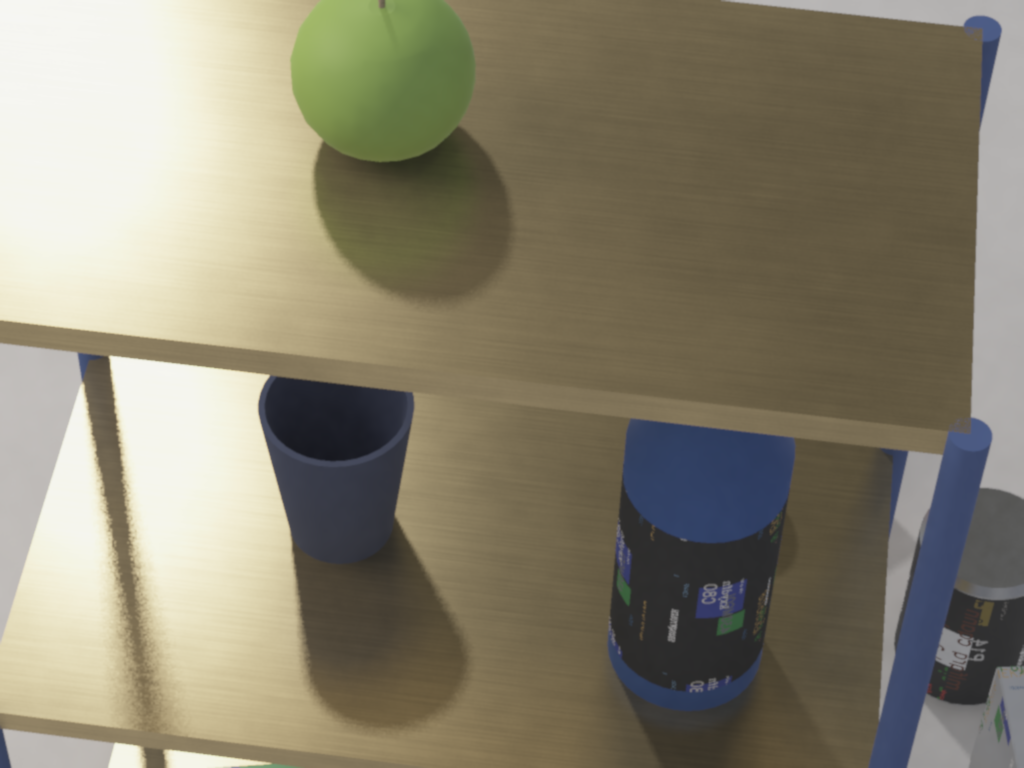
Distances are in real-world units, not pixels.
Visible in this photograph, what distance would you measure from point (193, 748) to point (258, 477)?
141 mm

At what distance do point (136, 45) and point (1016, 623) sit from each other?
62.1 cm

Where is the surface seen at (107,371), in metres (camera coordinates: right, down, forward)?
(-0.191, -0.006, 1.253)

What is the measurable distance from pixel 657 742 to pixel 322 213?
0.983 feet

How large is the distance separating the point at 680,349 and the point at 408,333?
0.095 m

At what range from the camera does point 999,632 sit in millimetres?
1410

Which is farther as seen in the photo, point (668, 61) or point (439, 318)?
point (668, 61)

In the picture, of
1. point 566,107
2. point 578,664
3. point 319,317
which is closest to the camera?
point 319,317

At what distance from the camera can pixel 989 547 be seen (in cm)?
140.1

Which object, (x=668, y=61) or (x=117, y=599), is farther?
(x=117, y=599)

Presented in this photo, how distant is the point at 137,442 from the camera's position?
1.226m

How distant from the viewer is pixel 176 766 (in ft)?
4.647

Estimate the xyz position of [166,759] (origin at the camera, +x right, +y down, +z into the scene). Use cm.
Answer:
(-18.5, 20.1, 141.9)

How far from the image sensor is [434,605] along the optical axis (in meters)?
1.171

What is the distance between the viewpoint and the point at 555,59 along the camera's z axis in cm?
102.0

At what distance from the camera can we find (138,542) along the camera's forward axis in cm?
118.9

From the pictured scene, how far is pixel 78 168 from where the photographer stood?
97.7cm
